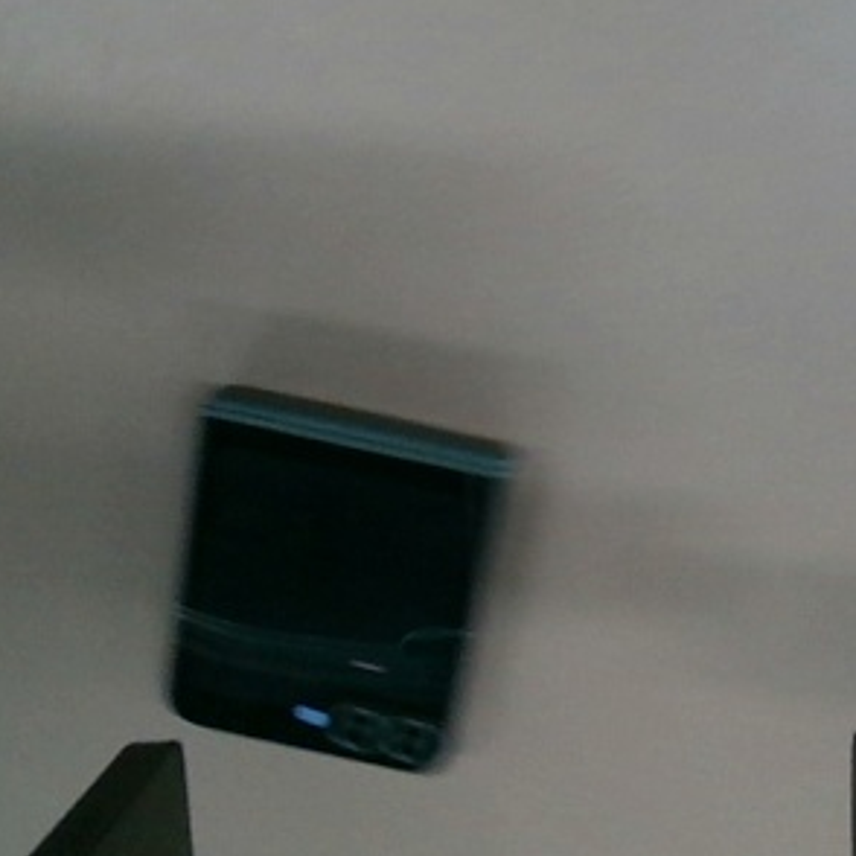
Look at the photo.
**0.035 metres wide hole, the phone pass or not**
no

